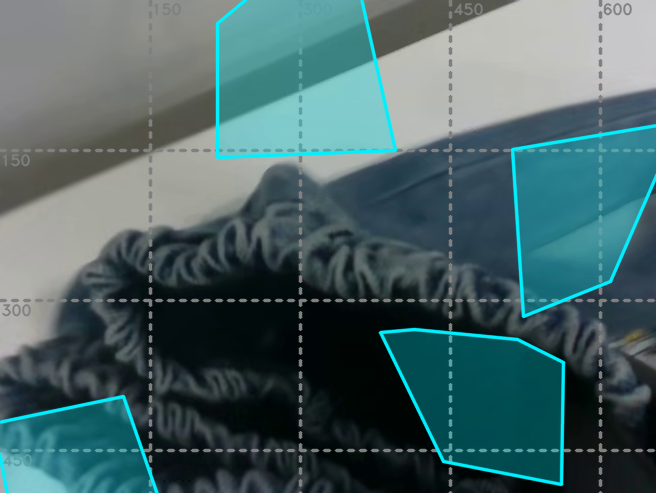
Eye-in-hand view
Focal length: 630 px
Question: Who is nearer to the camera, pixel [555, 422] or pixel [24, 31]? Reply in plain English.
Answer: Pixel [555, 422], it seems.

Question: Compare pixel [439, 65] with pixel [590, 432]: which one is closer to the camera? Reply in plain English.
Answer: Pixel [590, 432].

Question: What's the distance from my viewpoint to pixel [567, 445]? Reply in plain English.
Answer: About 0.092 m.

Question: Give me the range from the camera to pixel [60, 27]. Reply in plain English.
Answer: I'd estimate 0.309 m.

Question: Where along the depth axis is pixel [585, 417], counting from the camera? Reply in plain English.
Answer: Maybe 0.100 m.

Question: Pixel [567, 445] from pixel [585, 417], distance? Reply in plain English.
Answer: ~0.010 m

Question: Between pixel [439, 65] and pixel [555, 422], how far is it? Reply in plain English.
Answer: Approximately 0.227 m.

